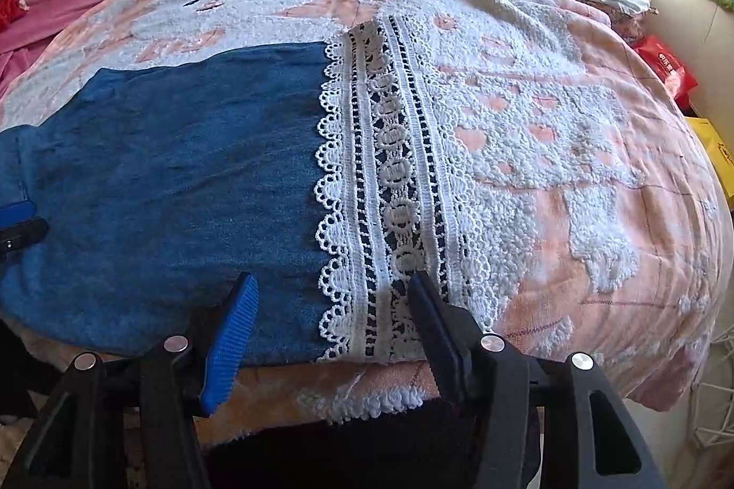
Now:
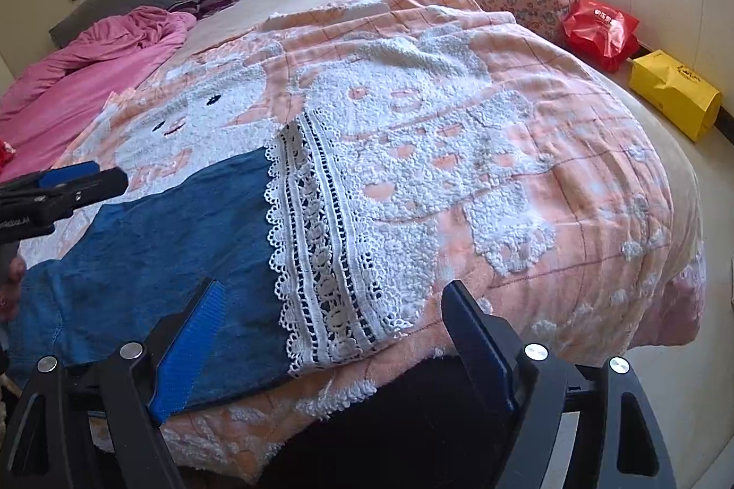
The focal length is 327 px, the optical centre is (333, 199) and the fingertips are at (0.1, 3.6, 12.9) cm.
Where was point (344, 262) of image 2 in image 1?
[440, 237]
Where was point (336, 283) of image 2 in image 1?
[424, 263]
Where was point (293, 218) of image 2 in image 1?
[359, 139]
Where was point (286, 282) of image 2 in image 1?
[336, 226]
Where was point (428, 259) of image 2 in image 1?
[522, 245]
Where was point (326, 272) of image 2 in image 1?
[408, 240]
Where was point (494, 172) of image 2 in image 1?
[596, 167]
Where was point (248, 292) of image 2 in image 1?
[267, 223]
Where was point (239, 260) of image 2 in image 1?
[264, 176]
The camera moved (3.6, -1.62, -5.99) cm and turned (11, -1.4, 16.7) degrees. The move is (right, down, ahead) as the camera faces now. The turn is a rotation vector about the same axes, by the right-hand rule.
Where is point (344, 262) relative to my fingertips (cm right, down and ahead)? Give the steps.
Match in image 1: (440, 237)
Lens distortion: small
With the camera's turn undone = (440, 237) rotated by (-11, 1.4, -16.7) degrees = (468, 267)
Disparity in x = 468 - 344 = 124 px
Pixels from centre = 468 - 333 = 135 px
Depth = (focal length * move right - pixels from centre * move ahead) / disparity = (327 * 3.6 - 135 * (-5.99)) / 124 = (1177.2 - (-808.65)) / 124 = 1985.85 / 124 = 16.0 cm
Right of the camera = (x - centre x) * depth / focal length = (344 - 333) * 16.0 / 327 = 0.5 cm
Down from the camera = (y - centre y) * depth / focal length = (262 - 199) * 16.0 / 327 = 3.1 cm
Offset = (right, down, depth) - fingertips = (0.5, 3.1, 16.0) - (0.1, 3.6, 12.9) = (0.4, -0.5, 3.1) cm
Between the fingers? no
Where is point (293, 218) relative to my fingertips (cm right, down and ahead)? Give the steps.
Match in image 1: (359, 139)
Lens distortion: small
With the camera's turn undone = (359, 139) rotated by (-11, 1.4, -16.7) degrees = (357, 196)
Disparity in x = 357 - 293 = 64 px
Pixels from centre = 357 - 333 = 24 px
Depth = (focal length * move right - pixels from centre * move ahead) / disparity = (327 * 3.6 - 24 * (-5.99)) / 64 = (1177.2 - (-143.76)) / 64 = 1320.96 / 64 = 20.6 cm
Right of the camera = (x - centre x) * depth / focal length = (293 - 333) * 20.6 / 327 = -2.5 cm
Down from the camera = (y - centre y) * depth / focal length = (218 - 199) * 20.6 / 327 = 1.2 cm
Offset = (right, down, depth) - fingertips = (-2.5, 1.2, 20.6) - (0.1, 3.6, 12.9) = (-2.6, -2.4, 7.7) cm
Between the fingers? no
